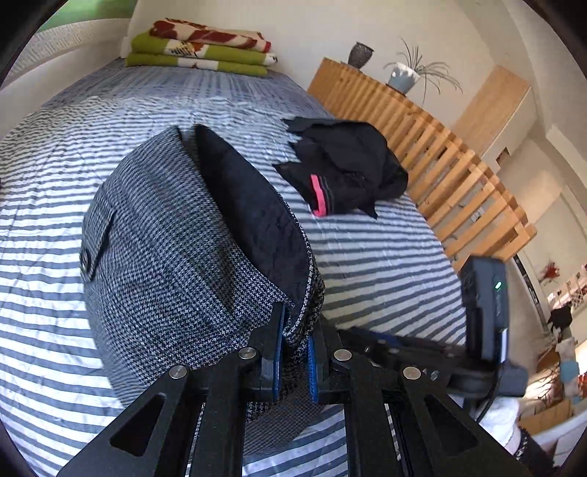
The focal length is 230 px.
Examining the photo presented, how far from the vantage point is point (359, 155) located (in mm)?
486

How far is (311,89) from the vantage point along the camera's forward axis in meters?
1.125

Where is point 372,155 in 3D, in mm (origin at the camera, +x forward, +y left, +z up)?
(498, -191, 225)

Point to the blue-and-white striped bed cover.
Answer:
(367, 257)

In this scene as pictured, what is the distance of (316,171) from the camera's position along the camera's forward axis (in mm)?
429

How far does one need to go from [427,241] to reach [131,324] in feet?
1.986

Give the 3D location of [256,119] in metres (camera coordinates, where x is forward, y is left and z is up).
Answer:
(0.551, 0.106, 0.356)

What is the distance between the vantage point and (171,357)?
0.109m

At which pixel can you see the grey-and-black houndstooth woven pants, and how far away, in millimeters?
(176,264), 121 millimeters

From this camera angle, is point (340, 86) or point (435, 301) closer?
point (435, 301)

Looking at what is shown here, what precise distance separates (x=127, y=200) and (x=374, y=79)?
1015 millimetres

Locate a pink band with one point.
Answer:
(318, 196)

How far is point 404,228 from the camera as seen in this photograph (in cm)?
49.3

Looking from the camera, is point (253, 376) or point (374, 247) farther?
point (374, 247)

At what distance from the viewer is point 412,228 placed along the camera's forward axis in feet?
1.681

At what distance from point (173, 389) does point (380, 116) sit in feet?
3.096

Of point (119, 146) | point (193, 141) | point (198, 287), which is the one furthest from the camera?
point (119, 146)

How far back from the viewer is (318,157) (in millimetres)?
477

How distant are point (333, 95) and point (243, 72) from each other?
0.526 meters

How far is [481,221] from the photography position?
1.492 feet
